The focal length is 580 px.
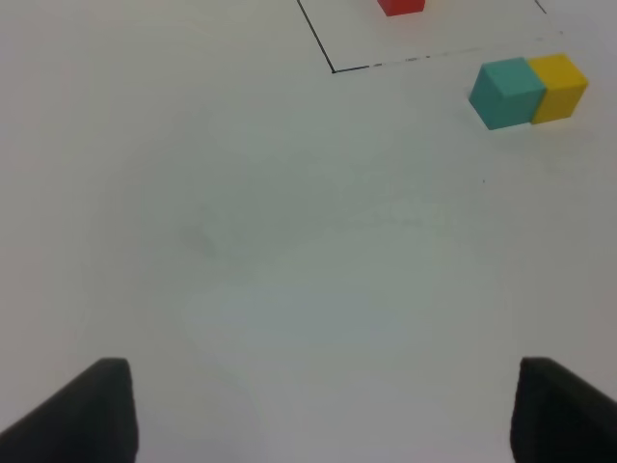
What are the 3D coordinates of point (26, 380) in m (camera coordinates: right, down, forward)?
(-0.153, 0.083, 0.322)

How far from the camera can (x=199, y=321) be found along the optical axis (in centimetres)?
34.5

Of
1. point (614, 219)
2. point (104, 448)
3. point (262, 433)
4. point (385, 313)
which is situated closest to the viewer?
point (104, 448)

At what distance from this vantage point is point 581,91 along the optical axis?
431 mm

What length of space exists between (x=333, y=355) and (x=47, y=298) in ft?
0.564

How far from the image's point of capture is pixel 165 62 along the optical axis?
47.2 centimetres

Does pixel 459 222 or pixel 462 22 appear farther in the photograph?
pixel 462 22

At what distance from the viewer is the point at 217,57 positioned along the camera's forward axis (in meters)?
0.478

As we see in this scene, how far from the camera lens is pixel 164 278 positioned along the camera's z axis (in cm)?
36.1

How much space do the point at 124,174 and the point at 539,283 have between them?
282 mm

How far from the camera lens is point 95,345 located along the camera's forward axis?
33.5 centimetres

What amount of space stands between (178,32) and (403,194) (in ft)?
0.789

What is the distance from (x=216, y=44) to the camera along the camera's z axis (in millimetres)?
486

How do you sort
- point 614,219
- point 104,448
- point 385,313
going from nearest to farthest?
point 104,448 → point 385,313 → point 614,219

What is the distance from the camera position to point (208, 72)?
1.532 feet

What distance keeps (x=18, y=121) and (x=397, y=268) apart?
0.293 metres

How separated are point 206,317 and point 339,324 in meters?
0.079

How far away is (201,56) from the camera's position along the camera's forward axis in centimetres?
47.8

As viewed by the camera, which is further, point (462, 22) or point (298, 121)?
point (462, 22)

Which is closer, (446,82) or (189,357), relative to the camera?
(189,357)

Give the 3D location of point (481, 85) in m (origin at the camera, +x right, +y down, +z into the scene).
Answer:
(0.131, -0.107, 0.443)

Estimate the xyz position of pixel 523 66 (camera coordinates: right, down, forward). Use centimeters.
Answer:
(15.8, -11.9, 43.5)

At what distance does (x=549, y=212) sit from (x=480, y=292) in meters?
0.085
